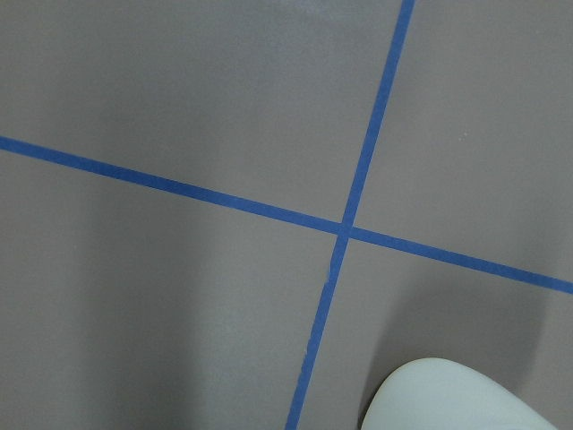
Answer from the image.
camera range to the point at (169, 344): 344 millimeters.
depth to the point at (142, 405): 347 millimeters.
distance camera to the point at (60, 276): 332 millimeters.
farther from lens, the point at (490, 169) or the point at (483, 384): The point at (490, 169).
